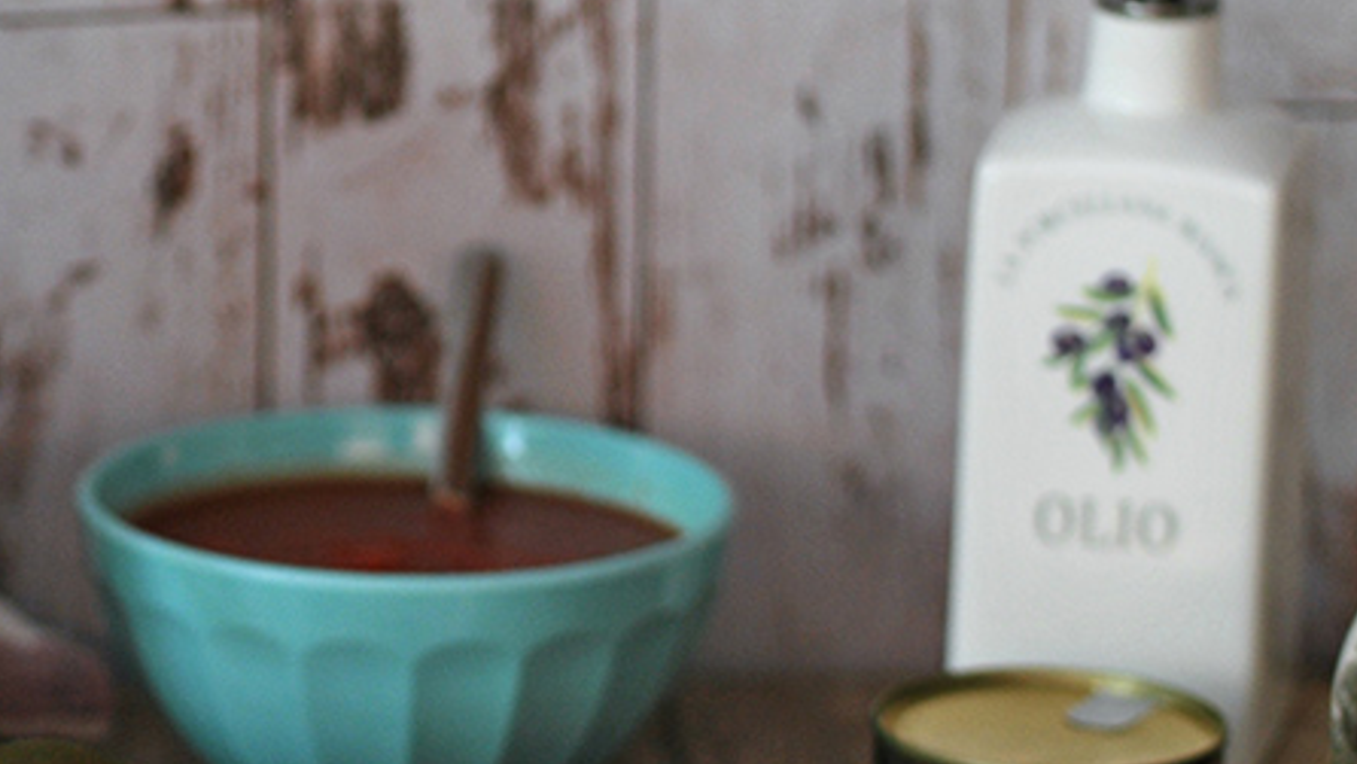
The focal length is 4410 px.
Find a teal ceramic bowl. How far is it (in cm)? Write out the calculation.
Pixel: (409, 649)
Edge pixels: (111, 613), (689, 643)
Size in the image = √((689 - 111)² + (643 - 613)²) = 579 px
Actual size ≈ 13.5 cm
Depth = focal length · actual size / size in the image = 4410 · 13.5 / 579 = 102.8 cm
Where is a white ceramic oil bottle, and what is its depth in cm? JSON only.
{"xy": [1139, 360], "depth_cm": 103.1}
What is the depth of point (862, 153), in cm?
115.0
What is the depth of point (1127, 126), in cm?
103.4
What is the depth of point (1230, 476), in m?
1.028
